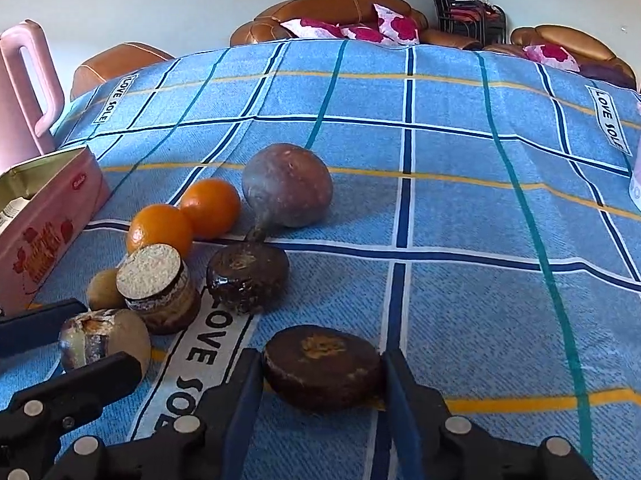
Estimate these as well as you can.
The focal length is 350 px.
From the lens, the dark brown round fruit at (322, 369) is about 0.11 m away.
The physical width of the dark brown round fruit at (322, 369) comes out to 0.04 m.
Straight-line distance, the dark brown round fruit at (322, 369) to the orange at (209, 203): 0.12 m.
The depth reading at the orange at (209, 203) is 0.18 m.
